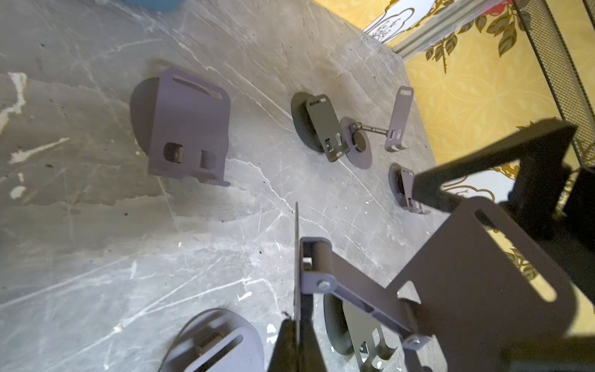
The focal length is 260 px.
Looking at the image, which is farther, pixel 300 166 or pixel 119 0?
pixel 300 166

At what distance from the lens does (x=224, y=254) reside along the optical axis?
217mm

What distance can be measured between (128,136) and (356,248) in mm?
282

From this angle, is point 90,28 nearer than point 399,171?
Yes

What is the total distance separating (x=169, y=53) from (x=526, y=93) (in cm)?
73.0

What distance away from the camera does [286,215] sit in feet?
0.907

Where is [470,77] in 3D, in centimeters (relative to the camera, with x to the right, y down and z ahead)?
(43.1, -25.2, 65.5)

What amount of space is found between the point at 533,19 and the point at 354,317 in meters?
0.690

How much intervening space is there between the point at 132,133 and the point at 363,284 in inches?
7.47

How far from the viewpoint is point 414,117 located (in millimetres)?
648

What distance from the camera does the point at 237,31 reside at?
0.984 feet

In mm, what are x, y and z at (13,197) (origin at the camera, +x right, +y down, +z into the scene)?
(-160, 6, 140)

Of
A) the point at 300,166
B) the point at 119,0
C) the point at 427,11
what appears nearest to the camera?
the point at 119,0

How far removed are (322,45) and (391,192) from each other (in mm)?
263

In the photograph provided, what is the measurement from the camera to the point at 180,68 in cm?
23.5

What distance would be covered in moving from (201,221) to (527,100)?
0.734 meters

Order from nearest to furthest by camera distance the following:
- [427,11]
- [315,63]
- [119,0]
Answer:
[119,0]
[315,63]
[427,11]

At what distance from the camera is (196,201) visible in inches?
8.38

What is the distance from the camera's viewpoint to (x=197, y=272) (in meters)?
0.198

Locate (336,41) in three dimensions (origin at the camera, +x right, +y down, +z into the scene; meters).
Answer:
(0.070, -0.246, 0.471)

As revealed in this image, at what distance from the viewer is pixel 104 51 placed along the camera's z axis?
19.3 centimetres

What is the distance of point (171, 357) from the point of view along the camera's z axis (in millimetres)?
171

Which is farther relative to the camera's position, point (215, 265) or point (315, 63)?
point (315, 63)
